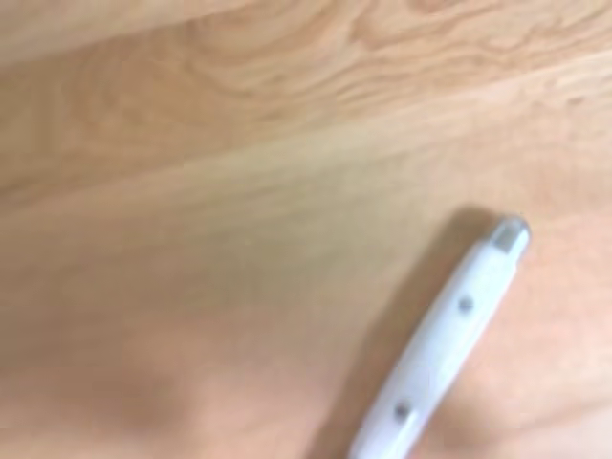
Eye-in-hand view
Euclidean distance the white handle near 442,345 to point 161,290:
9.6 centimetres.
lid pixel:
No lid visible.
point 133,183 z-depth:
20.6 centimetres.
